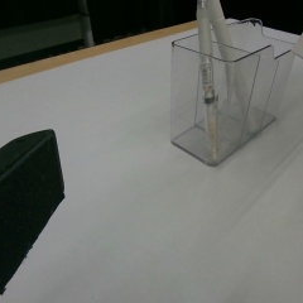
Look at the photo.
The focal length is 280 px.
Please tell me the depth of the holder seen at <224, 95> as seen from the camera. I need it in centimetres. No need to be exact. About 21 cm.
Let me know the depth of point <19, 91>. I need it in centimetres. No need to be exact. About 39 cm.
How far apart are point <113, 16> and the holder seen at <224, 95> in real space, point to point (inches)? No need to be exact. About 101 in.
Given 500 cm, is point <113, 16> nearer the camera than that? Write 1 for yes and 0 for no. 1
